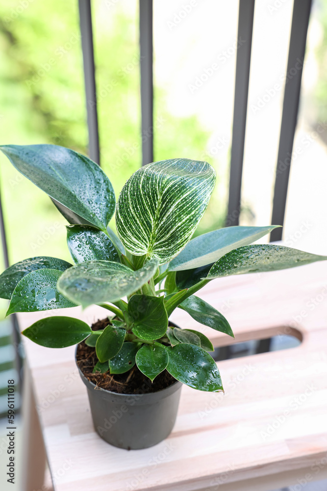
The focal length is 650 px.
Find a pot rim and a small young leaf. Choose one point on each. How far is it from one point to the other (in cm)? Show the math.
Pot rim: pixel (118, 395), depth ≈ 72.5 cm
Small young leaf: pixel (103, 281), depth ≈ 59.1 cm
Offset across the image ≈ 13.5 cm
Depth offset = 72.5 - 59.1 = 13.4 cm
Total distance = √(offset across the image² + depth offset²) = √(13.5² + 13.4²) = 19.0 cm
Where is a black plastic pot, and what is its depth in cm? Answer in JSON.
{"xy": [133, 415], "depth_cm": 75.5}
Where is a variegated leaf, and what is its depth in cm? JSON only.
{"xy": [163, 206], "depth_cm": 65.9}
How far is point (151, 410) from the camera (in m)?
0.755
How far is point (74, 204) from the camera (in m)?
0.722
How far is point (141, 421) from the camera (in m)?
0.763
